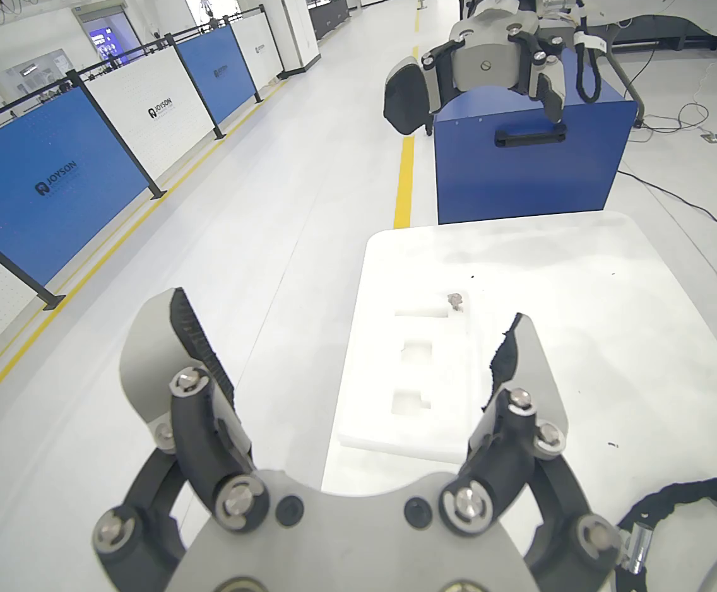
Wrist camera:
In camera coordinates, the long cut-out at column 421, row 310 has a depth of 551 mm.
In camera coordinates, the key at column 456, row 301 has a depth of 541 mm.
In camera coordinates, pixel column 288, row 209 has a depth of 2203 mm.
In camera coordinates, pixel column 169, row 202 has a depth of 2823 mm.
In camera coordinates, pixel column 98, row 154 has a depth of 2460 mm.
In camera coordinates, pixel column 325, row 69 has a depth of 4981 mm.
